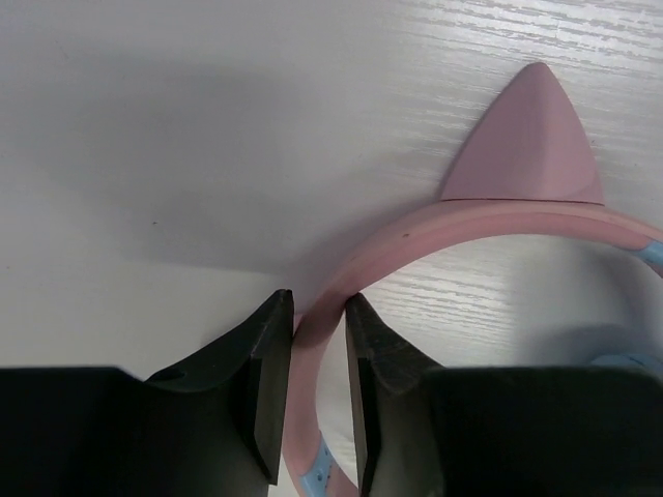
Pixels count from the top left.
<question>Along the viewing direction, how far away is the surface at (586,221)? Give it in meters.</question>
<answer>around 0.123 m</answer>
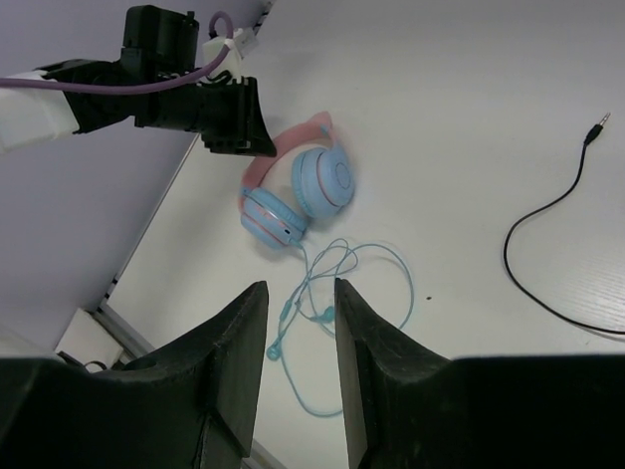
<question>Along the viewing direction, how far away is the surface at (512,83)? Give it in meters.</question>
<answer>around 0.448 m</answer>
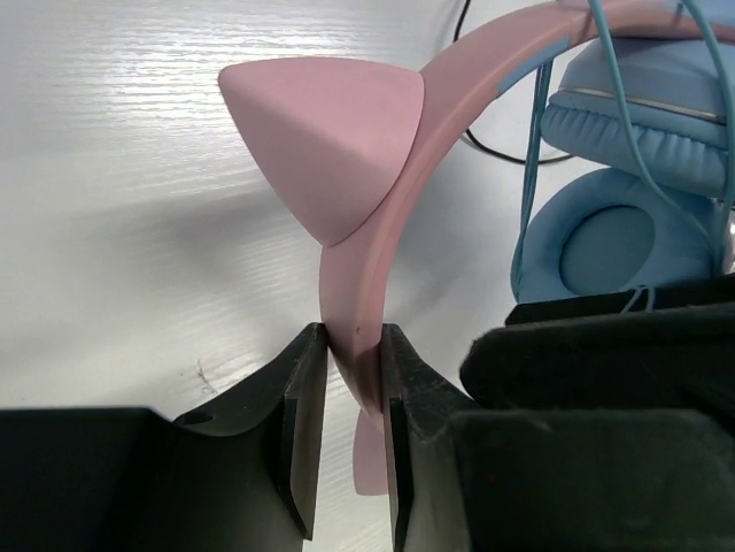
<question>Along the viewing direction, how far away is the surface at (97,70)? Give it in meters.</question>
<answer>around 0.166 m</answer>
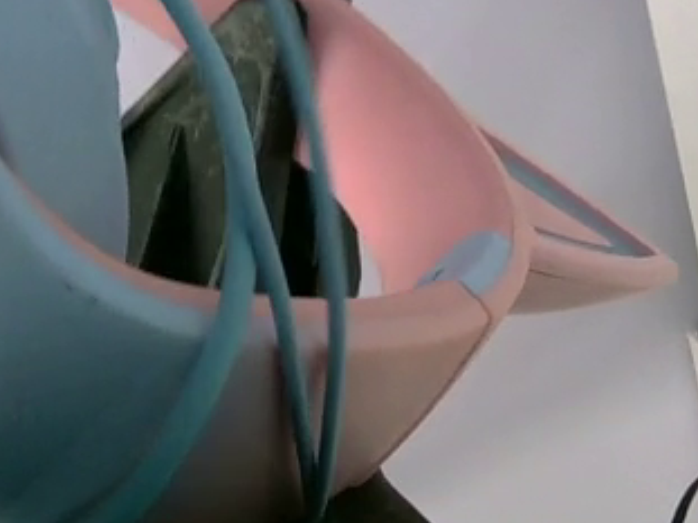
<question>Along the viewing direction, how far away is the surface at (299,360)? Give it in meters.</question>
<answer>around 0.086 m</answer>
